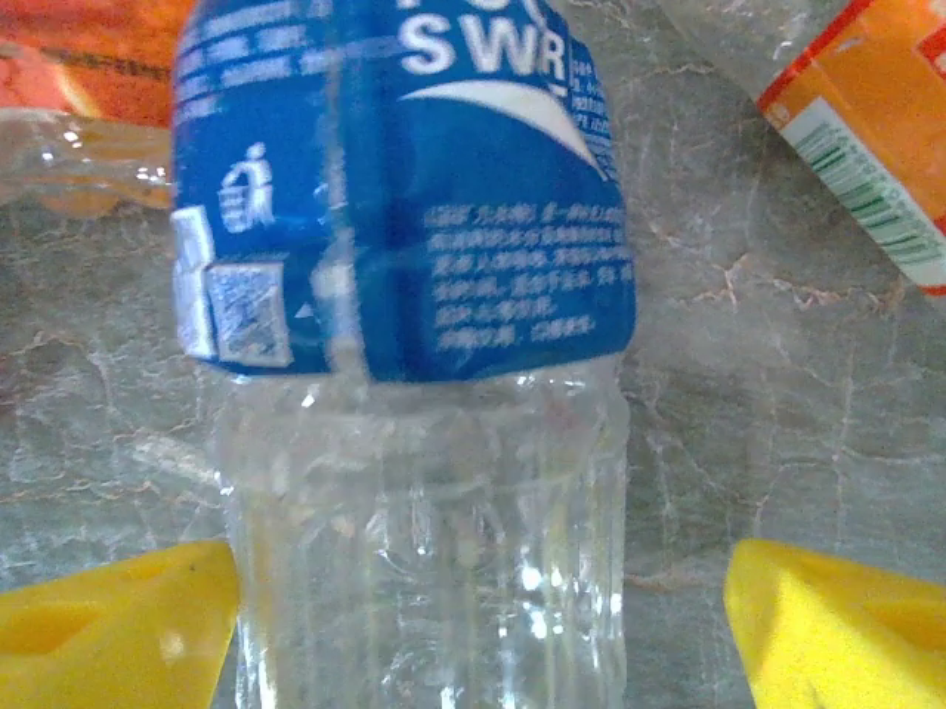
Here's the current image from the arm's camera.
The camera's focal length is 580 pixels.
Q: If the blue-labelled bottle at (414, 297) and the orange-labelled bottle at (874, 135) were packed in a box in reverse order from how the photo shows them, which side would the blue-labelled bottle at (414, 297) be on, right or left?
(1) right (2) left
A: 1
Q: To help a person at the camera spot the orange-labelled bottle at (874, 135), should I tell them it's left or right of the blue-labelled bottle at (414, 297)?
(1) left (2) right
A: 2
